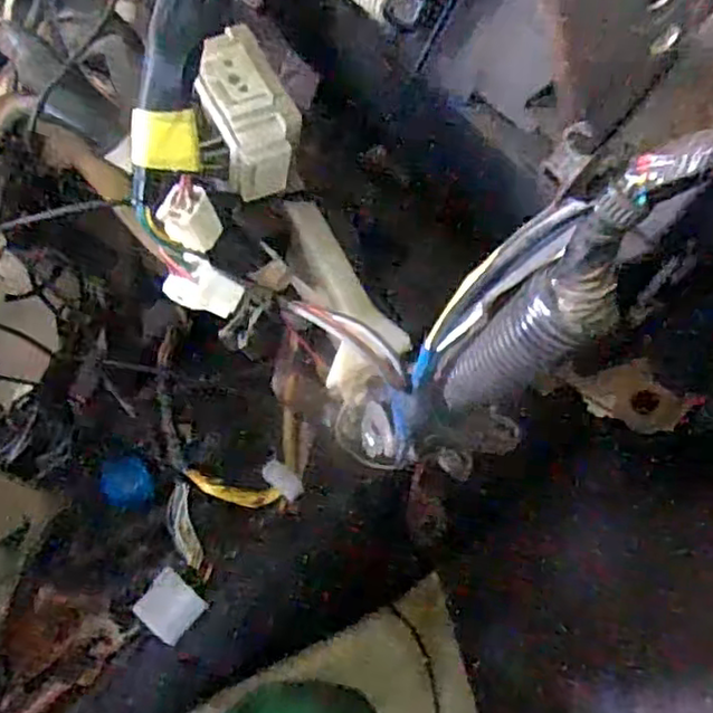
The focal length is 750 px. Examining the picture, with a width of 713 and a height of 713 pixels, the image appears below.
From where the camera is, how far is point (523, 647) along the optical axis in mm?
569

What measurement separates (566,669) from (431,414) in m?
0.362

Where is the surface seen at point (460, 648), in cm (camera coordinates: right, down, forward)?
(8.3, 23.2, 59.6)

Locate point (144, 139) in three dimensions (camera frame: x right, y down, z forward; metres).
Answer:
(-0.064, -0.066, 0.225)

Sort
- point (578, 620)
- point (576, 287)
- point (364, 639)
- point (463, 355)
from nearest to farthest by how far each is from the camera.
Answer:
point (576, 287) → point (463, 355) → point (578, 620) → point (364, 639)

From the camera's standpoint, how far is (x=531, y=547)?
57.9 centimetres

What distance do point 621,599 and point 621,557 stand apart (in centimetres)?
2.9

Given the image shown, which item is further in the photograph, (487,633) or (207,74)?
(487,633)

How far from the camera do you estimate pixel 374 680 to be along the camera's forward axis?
1.948 feet

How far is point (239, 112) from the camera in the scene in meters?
0.317

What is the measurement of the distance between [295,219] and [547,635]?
1.252 feet

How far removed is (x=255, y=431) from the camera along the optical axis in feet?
2.009

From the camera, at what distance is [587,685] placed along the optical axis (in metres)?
0.533

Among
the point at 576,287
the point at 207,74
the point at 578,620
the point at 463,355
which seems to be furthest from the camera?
the point at 578,620

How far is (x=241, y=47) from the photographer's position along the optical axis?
1.061ft

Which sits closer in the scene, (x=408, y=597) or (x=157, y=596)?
(x=157, y=596)

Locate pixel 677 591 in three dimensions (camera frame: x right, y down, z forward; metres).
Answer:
(0.215, 0.157, 0.500)

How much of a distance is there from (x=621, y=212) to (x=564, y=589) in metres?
0.446

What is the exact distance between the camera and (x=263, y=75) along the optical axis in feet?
1.056

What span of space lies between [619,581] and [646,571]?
0.021 m

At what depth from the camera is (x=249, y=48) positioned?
325mm

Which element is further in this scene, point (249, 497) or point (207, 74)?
point (249, 497)

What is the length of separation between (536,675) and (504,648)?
1.21 inches
